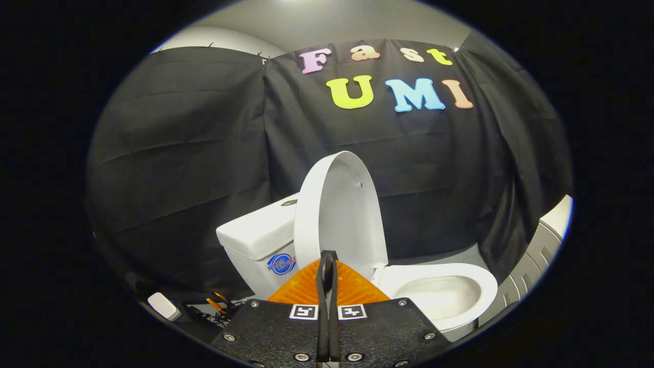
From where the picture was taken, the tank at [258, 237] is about 20.0cm away.
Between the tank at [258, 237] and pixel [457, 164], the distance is 112.6cm.
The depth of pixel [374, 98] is 89.7cm.
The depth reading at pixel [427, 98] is 82.2cm.
